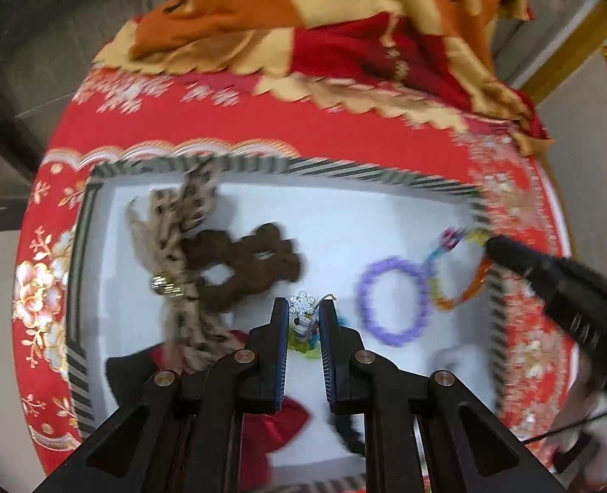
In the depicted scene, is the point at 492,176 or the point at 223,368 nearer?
the point at 223,368

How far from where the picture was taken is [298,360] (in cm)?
16.4

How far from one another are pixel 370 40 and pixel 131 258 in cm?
36.0

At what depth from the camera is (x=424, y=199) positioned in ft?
0.73

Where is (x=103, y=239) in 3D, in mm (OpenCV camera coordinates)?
(-152, -5, 156)

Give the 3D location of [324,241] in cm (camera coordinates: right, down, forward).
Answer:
(1.5, -0.4, 19.1)

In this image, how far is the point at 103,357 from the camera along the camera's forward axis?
13.4 cm

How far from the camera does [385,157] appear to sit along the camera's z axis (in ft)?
0.76

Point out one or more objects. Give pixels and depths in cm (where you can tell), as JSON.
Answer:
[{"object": "snowflake charm bracelet", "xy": [303, 304]}, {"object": "brown scrunchie", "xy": [242, 261], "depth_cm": 15.5}, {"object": "leopard-print bow", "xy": [179, 240], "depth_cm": 14.1}, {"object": "purple bead bracelet", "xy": [392, 302]}]

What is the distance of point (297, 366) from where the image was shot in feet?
0.54

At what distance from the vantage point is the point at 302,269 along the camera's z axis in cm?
18.2

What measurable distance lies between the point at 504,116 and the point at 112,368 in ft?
1.90

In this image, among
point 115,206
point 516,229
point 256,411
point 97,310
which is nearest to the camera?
point 256,411

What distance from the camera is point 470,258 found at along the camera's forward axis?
0.706 ft

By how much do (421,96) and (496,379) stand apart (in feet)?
1.09

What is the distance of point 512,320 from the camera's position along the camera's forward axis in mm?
217

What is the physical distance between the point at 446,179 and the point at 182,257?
207mm

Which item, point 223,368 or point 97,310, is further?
point 97,310
